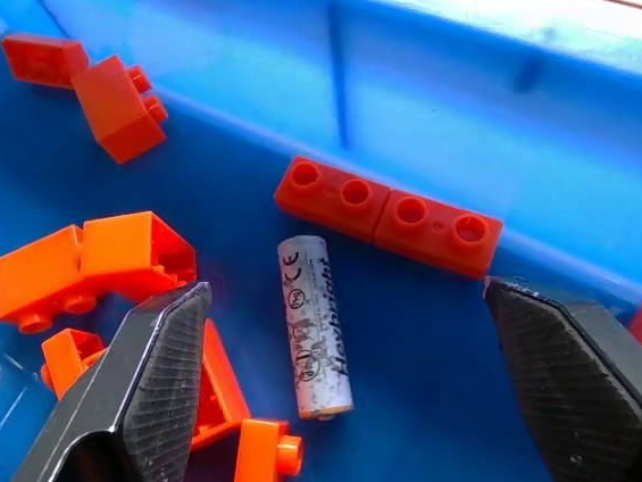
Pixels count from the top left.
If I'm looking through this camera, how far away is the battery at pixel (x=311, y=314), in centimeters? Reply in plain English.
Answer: The battery at pixel (x=311, y=314) sits 12.4cm from the camera.
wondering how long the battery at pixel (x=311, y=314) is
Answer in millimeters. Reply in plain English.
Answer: In the real world, the longest dimension of the battery at pixel (x=311, y=314) is about 51mm.
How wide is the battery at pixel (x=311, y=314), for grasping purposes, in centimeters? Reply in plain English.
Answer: Edge to edge, the battery at pixel (x=311, y=314) spans 1.4cm.
